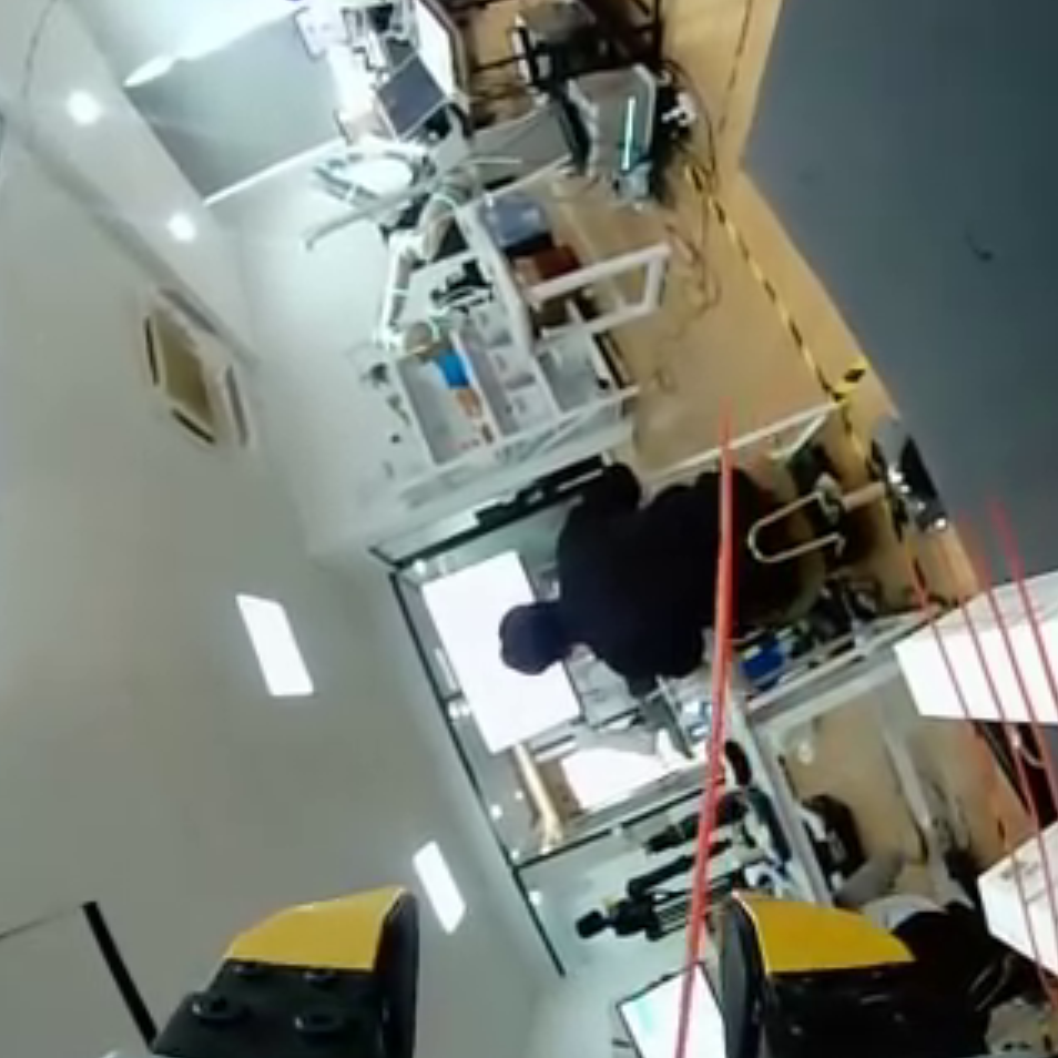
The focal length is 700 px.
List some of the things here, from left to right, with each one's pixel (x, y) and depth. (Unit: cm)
computer monitor: [410, 94]; 185.3 cm
computer monitor: [467, 607]; 231.5 cm

